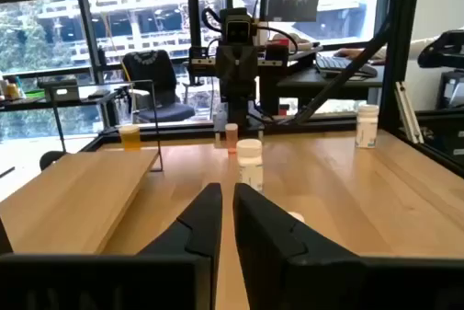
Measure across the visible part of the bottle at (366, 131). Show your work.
Physical size ≈ 9.0 cm
Endpoints: (365, 148), (368, 104)
Size in pixels = √((368 − 365)² + (148 − 104)²) = 44 px
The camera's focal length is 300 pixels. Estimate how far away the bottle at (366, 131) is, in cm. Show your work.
Depth = focal length × physical size / size in pixels = 300 × 9.0 / 44 = 61.4 cm
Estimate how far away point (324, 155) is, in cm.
60.3
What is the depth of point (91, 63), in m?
3.422
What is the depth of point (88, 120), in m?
3.458
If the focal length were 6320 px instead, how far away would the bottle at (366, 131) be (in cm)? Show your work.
Depth = focal length × physical size / size in pixels = 6320 × 9.0 / 44 = 1292.7 cm
